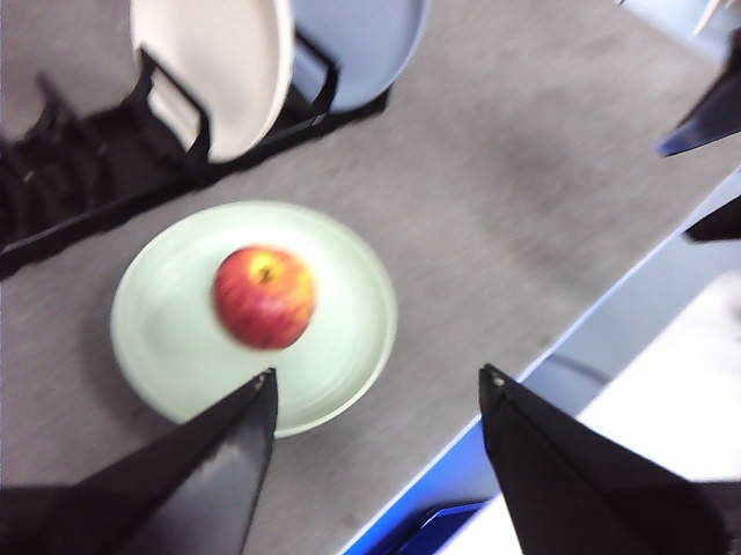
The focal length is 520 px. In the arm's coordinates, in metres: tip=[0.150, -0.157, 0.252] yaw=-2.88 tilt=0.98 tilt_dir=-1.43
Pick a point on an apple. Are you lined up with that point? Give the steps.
Apple: at (264, 297)
Where the gripper would land, going straight down: (314, 545)
Offset right in the picture ≈ -0.046 m
Offset up in the picture ≈ 0.138 m
Picture right, in the arm's axes = (cos(yaw), sin(yaw)) = (cos(-2.88), sin(-2.88)) = (-0.966, -0.259)
Picture up, in the arm's axes = (-sin(yaw), cos(yaw)) = (0.259, -0.966)
Move = offset right * picture right + offset up * picture up = -0.046 * (-0.966, -0.259) + 0.138 * (0.259, -0.966) = (0.080, -0.121) m
Target = tip + move = (0.150, -0.157) + (0.080, -0.121) = (0.230, -0.278) m
Length of the move = sqrt(0.080^2 + (-0.121)^2) = 0.145 m
Lined up (within 0.02 m)? 0.145 >= 0.02, so no
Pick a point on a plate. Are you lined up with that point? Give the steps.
Plate: at (161, 346)
Where the gripper would land, going straight down: (314, 545)
Offset right in the picture ≈ -0.118 m
Offset up in the picture ≈ 0.127 m
Picture right, in the arm's axes = (cos(yaw), sin(yaw)) = (cos(-2.88), sin(-2.88)) = (-0.966, -0.259)
Picture up, in the arm's axes = (-sin(yaw), cos(yaw)) = (0.259, -0.966)
Move = offset right * picture right + offset up * picture up = -0.118 * (-0.966, -0.259) + 0.127 * (0.259, -0.966) = (0.147, -0.092) m
Target = tip + move = (0.150, -0.157) + (0.147, -0.092) = (0.297, -0.249) m
Length of the move = sqrt(0.147^2 + (-0.092)^2) = 0.173 m
Lined up (within 0.02 m)? 0.173 >= 0.02, so no
